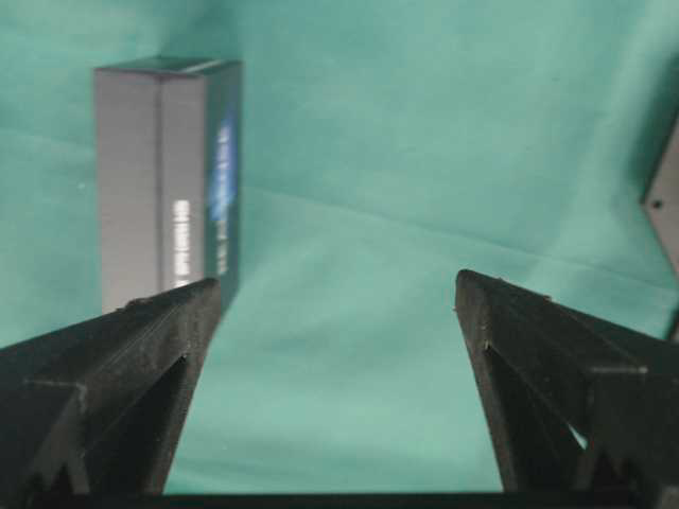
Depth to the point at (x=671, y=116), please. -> The depth is 39.2 cm.
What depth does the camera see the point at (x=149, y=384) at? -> Maybe 12.5 cm.
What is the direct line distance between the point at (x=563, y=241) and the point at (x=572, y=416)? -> I'd say 33.7 cm.
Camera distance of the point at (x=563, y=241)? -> It's 41.8 cm away.
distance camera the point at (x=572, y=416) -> 10.0 cm.
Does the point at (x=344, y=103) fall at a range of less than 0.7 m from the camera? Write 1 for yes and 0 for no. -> 1
